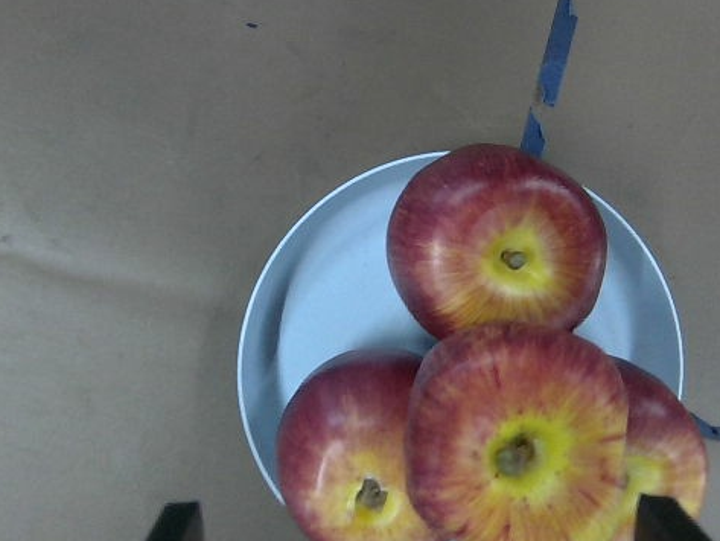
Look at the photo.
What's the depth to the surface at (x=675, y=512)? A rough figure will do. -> ~13 cm.
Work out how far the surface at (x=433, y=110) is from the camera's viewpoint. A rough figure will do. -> ~30 cm.
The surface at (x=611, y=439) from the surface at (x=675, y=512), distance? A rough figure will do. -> ~5 cm.
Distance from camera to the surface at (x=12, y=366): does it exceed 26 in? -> No.
